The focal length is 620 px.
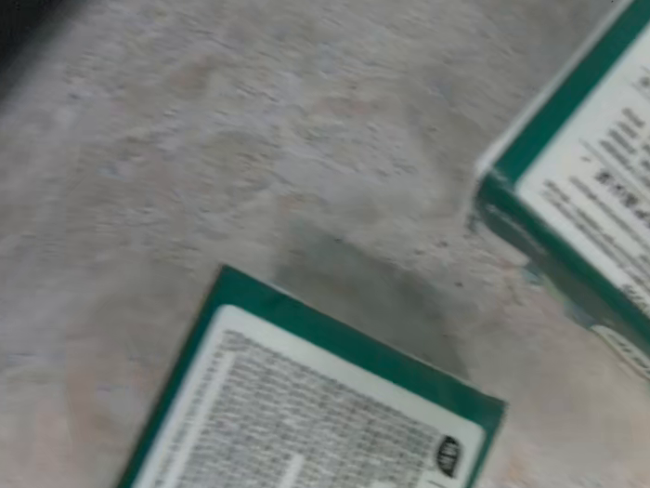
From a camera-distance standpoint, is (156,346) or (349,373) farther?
(156,346)

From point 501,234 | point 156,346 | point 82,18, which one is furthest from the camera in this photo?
point 82,18

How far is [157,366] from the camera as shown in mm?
231

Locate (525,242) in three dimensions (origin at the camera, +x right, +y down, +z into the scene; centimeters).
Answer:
(6.1, 0.0, 18.4)

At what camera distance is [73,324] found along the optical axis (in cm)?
23.8

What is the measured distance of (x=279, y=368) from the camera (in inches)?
7.10

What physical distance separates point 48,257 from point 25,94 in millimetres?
56

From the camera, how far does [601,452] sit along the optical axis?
0.205m

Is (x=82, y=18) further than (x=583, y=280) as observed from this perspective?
Yes

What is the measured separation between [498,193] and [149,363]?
5.29 inches

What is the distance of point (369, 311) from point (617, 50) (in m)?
0.113

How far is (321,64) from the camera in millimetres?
246

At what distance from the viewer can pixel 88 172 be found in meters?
0.247

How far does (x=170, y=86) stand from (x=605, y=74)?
15.5 centimetres

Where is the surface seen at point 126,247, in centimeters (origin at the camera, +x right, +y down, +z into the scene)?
(-6.8, 0.3, 24.1)

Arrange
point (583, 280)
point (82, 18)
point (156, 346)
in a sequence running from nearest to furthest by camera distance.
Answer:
point (583, 280), point (156, 346), point (82, 18)

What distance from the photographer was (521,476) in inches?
8.15

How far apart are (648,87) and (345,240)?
0.111 m

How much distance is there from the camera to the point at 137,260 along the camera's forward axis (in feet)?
0.786

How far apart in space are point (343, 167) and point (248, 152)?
0.035 m

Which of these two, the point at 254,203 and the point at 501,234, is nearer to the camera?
the point at 501,234

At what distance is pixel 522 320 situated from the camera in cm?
21.8

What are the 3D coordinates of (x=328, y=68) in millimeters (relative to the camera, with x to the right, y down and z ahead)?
(3, -59, 245)
